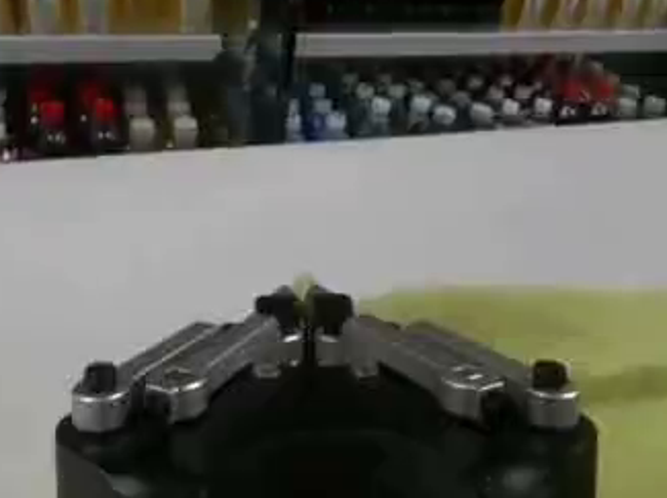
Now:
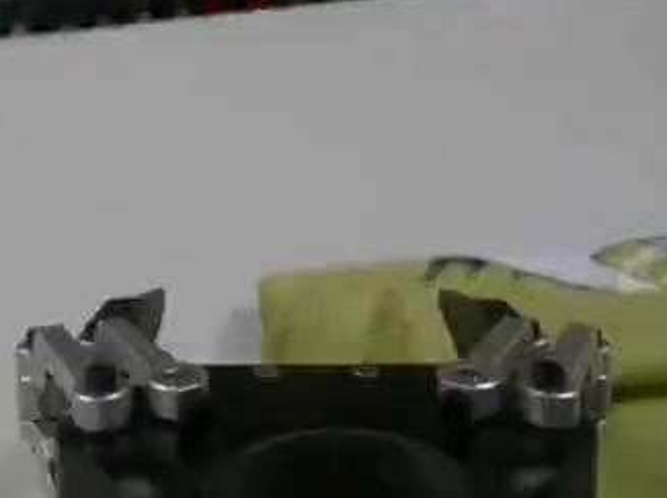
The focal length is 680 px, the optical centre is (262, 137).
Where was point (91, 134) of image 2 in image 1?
out of view
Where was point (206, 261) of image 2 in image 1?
out of view
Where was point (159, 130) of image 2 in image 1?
out of view
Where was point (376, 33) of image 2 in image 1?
[250, 203]
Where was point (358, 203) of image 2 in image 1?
out of view
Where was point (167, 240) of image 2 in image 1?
out of view
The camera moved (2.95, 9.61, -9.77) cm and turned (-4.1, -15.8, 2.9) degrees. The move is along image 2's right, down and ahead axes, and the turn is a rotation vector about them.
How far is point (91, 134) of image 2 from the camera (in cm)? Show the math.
In image 1: out of view, so can't triangulate
Estimated depth ≈ 44.2 cm
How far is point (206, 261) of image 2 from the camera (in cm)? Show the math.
In image 1: out of view, so can't triangulate
Estimated depth ≈ 32.1 cm
